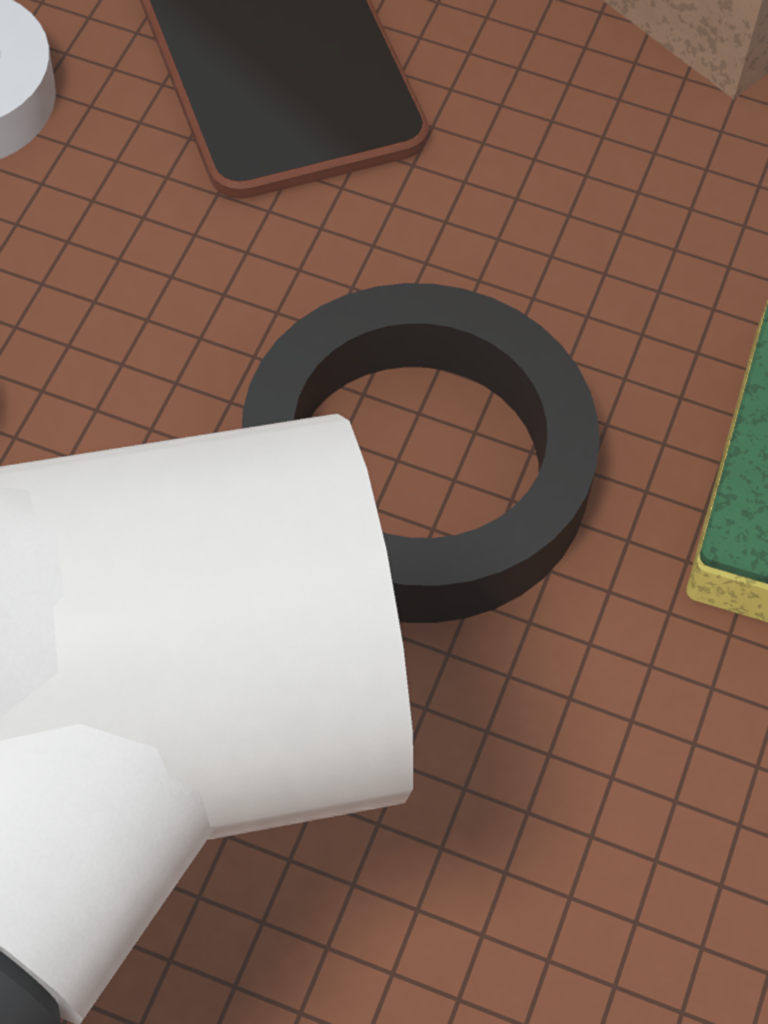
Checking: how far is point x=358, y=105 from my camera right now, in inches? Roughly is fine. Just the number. 25
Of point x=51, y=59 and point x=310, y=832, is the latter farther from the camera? No
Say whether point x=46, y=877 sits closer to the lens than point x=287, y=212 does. Yes
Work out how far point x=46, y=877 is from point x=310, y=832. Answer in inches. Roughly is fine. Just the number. 7
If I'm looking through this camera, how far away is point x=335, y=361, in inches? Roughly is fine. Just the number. 22
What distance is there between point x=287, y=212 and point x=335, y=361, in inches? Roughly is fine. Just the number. 3
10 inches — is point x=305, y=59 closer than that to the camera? No
